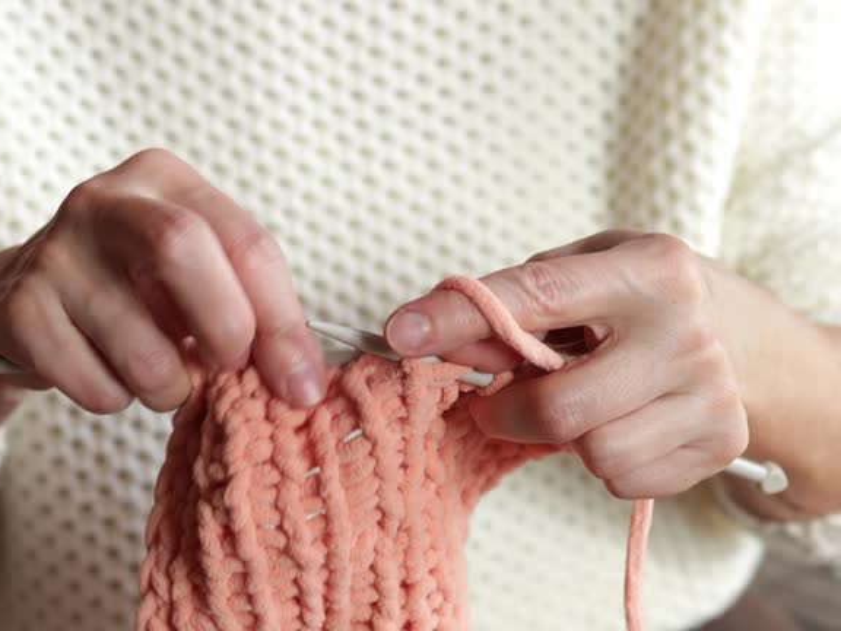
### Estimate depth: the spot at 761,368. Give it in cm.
53.6 cm.

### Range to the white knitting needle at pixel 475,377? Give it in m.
It's about 0.489 m away.

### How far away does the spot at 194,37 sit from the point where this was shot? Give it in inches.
I'd estimate 25.6 in.

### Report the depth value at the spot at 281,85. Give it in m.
Estimated at 0.653 m.

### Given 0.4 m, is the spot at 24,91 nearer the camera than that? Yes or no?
No

